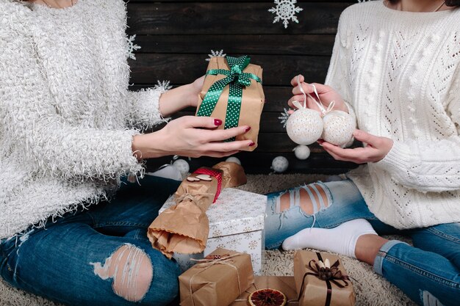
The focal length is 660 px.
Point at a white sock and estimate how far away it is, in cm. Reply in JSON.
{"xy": [331, 238], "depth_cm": 169.7}
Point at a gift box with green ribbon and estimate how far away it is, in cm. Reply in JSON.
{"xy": [234, 95], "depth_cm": 142.3}
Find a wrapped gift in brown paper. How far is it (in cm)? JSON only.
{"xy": [192, 210], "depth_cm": 139.7}
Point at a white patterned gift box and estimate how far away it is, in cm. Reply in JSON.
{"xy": [232, 226], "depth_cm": 147.6}
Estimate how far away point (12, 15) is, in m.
1.372
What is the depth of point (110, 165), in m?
1.403
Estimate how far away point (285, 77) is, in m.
2.254
